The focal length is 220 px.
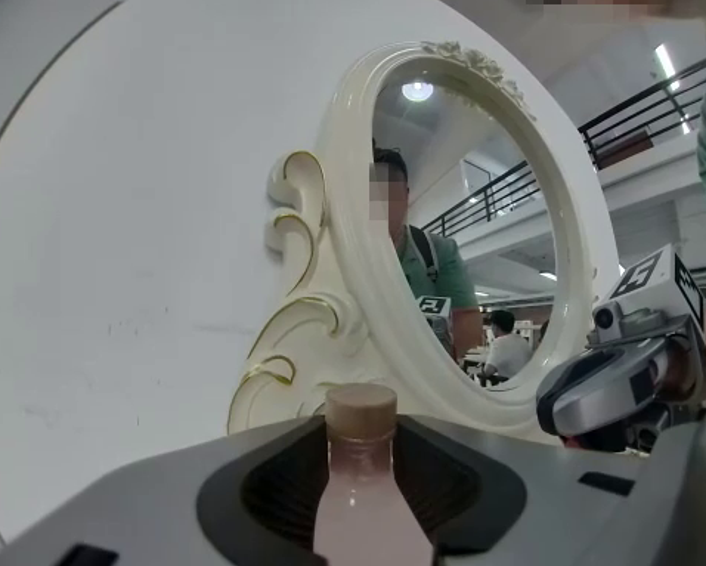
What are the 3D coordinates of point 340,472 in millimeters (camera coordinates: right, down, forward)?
(-8, 97, 91)

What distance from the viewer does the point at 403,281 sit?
0.626ft

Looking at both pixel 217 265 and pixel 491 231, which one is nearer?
pixel 217 265

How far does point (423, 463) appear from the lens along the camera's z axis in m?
0.070

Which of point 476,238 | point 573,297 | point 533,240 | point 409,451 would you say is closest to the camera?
point 409,451

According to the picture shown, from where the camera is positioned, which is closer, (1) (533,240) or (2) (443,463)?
(2) (443,463)

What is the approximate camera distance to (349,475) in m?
0.091

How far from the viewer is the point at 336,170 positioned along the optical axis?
7.70 inches

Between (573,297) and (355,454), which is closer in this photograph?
(355,454)

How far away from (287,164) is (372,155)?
0.262ft

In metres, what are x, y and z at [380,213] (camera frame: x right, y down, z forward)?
(0.024, -0.062, 0.194)

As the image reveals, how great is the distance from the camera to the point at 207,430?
5.83 inches

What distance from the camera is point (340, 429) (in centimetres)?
9.4

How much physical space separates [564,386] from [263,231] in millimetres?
253

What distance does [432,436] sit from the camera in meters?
0.074

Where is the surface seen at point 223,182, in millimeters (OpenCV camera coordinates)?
(-121, -96, 189)

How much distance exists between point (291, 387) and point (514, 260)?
175.51 inches

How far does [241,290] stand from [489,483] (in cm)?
19.7

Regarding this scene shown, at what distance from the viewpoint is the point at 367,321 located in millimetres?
188

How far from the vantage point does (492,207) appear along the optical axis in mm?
3519

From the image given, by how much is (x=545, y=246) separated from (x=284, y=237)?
4.221m

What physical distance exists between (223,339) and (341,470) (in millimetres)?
137

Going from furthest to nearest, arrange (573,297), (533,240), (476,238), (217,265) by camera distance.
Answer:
(476,238)
(533,240)
(573,297)
(217,265)
